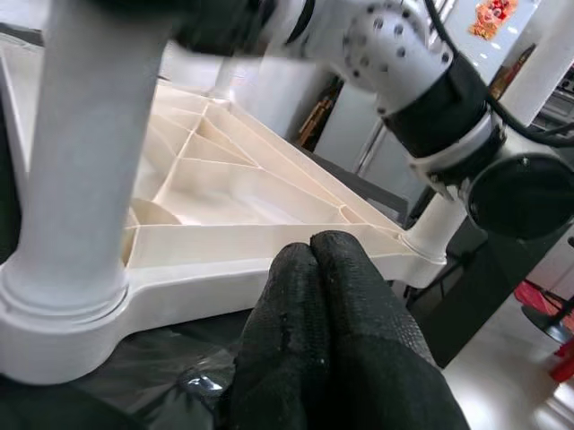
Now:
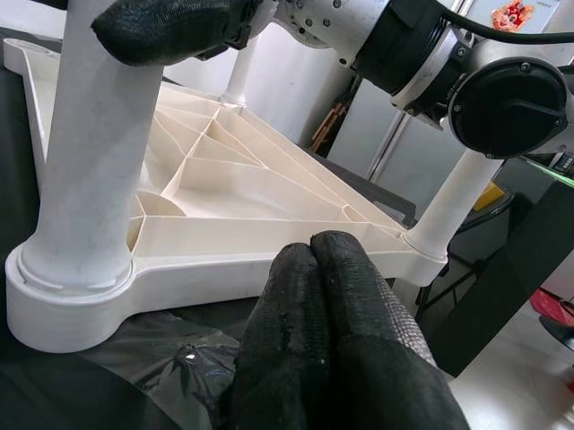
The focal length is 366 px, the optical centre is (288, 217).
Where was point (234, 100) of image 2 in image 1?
[222, 95]
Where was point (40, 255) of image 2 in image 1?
[26, 279]
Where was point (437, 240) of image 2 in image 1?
[435, 241]
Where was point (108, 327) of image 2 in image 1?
[103, 351]
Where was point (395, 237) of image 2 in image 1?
[393, 238]
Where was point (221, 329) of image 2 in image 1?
[223, 346]
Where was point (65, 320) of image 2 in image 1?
[56, 347]
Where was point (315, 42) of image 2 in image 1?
moved
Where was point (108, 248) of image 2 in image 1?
[102, 268]
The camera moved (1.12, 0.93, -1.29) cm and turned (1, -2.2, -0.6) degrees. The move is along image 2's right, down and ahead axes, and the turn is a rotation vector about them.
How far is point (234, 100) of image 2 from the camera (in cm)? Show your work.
Same point in image 1: (222, 95)
Lens distortion: small
With the camera's turn undone = (222, 95) rotated by (-1, 2.2, 0.6) degrees = (238, 102)
Parallax in x = 238 - 234 = 4 px, too small to triangulate
Depth by eye ≈ 61.9 cm
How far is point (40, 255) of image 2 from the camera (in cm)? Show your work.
Same point in image 1: (26, 279)
Lens distortion: small
With the camera's turn undone = (26, 279) rotated by (-1, 2.2, 0.6) degrees = (45, 281)
Parallax in y = 281 - 255 = 26 px
Pixels from centre = 281 - 217 = 64 px
Depth = (focal length · move down - pixels from centre · move ahead) / parallax = (366 · 0.93 - 64 · (-1.29)) / 26 = (340.38 - (-82.56)) / 26 = 422.94 / 26 = 16.3 cm
